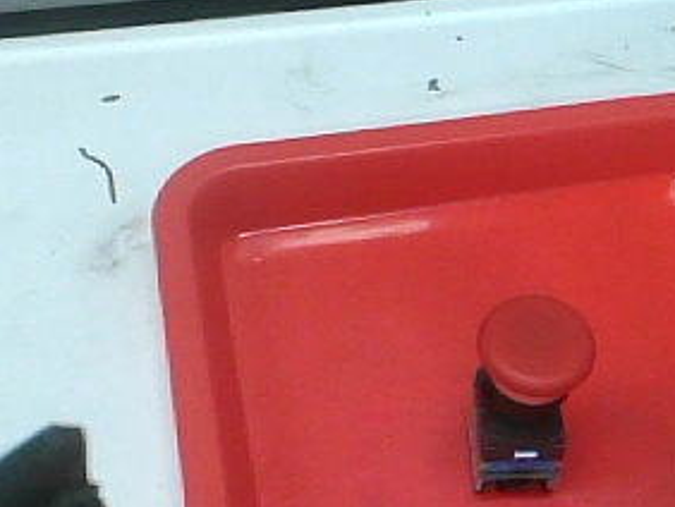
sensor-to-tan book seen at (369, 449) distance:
Tan book not visible
red tray (x, y):
(207, 448)
